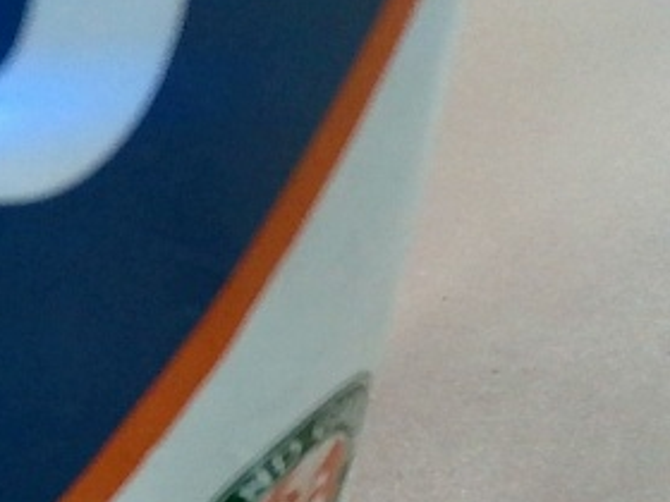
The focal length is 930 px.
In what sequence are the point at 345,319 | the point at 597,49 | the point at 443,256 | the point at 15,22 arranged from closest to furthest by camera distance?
the point at 15,22
the point at 345,319
the point at 443,256
the point at 597,49

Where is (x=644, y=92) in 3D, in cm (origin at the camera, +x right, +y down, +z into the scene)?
(11.5, -5.9, 38.5)

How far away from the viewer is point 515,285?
29.1cm

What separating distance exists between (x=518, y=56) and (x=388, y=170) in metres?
0.328

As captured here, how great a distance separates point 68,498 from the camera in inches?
3.02

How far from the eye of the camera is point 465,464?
23.7cm

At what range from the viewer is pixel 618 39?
1.362 feet

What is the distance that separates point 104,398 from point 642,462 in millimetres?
202

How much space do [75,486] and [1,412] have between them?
0.011 metres

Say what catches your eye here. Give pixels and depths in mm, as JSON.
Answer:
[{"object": "can", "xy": [104, 498], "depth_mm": 78}]

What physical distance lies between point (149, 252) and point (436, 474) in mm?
179

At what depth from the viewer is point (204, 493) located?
0.084 m

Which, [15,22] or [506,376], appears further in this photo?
[506,376]

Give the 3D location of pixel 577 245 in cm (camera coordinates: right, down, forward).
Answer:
(7.5, -0.1, 30.9)

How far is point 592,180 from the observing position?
1.105 feet

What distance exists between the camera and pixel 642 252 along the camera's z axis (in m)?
0.310

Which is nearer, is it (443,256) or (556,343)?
(556,343)

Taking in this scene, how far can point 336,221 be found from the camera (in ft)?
0.256
